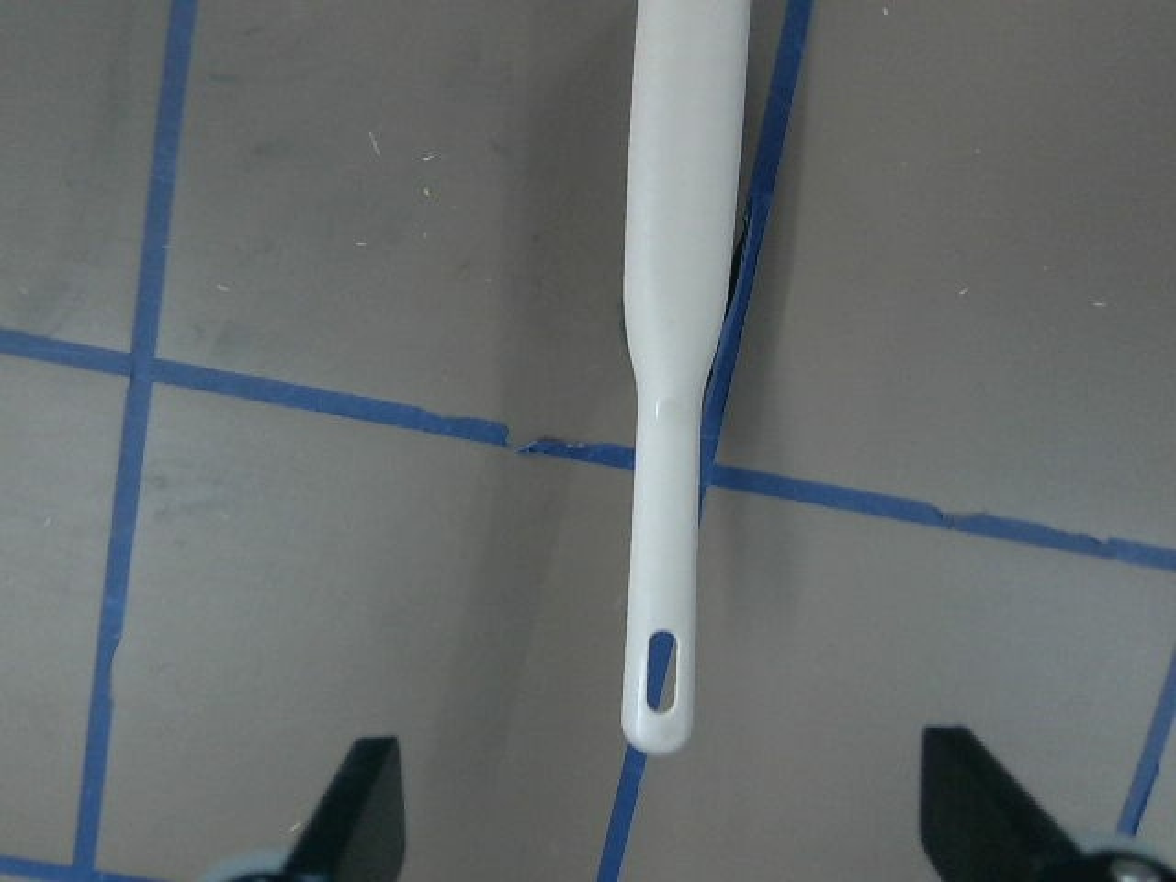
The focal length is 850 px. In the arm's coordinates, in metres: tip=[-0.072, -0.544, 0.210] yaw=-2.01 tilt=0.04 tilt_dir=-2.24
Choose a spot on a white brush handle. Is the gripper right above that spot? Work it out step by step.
White brush handle: pixel (691, 41)
Where the gripper would land: (602, 522)
Error right in the image ≈ 0.032 m
Error up in the image ≈ 0.179 m
Image right, in the arm's axes = (cos(yaw), sin(yaw)) = (cos(-2.01), sin(-2.01)) = (-0.425, -0.905)
Image up, in the arm's axes = (-sin(yaw), cos(yaw)) = (0.905, -0.425)
Move = error right × image right + error up × image up = 0.032 × (-0.425, -0.905) + 0.179 × (0.905, -0.425) = (0.148, -0.105) m
New position = tip + move = (-0.072, -0.544) + (0.148, -0.105) = (0.076, -0.649) m
Distance to move = √(0.148² + (-0.105)²) = 0.181 m
Lined up (within 0.02 m)? 0.181 ≥ 0.02, so no
